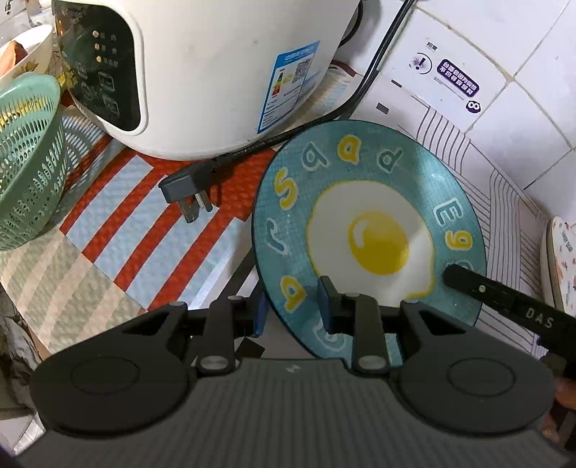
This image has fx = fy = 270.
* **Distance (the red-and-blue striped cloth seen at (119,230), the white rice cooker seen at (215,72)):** 12 centimeters.
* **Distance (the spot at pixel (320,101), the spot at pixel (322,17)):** 14 centimeters.
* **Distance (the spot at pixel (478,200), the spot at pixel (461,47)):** 19 centimeters.
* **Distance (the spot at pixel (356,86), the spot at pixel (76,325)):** 35 centimeters.
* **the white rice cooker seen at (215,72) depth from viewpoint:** 11 centimeters.
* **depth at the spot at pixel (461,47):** 22 centimeters.
